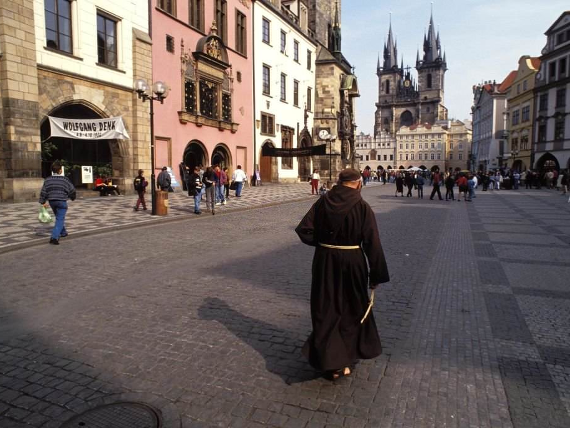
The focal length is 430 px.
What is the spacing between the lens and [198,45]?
84.5 feet

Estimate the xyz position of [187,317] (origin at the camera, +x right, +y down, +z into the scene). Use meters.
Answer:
(-1.08, 1.15, 4.77)

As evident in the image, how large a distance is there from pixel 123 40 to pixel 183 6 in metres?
5.52

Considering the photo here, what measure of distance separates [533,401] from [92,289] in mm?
5205

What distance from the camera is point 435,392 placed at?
3238mm

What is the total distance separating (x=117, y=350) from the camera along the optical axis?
391 centimetres

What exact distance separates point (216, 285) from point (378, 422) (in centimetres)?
365

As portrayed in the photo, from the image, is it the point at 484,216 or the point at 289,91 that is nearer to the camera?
the point at 484,216

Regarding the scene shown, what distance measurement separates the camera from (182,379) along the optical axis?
3.40 metres

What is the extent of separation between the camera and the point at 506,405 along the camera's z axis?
304 centimetres

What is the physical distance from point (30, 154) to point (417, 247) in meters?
14.6

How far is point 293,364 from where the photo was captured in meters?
3.70

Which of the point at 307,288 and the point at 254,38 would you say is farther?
the point at 254,38

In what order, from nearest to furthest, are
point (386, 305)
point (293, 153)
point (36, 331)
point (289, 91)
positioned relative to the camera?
point (36, 331)
point (386, 305)
point (293, 153)
point (289, 91)

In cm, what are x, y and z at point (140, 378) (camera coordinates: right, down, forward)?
(-115, 131, 341)

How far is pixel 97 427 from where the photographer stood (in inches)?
110

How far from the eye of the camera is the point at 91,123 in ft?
60.2

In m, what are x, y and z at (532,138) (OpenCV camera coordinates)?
(28.84, -8.81, 50.51)

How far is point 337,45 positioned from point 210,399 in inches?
1890

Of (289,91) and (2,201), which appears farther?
(289,91)

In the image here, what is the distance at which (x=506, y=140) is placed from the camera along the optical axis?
59685mm

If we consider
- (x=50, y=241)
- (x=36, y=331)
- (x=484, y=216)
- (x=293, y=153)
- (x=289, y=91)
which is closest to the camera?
(x=36, y=331)

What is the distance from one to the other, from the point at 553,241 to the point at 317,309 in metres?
8.96
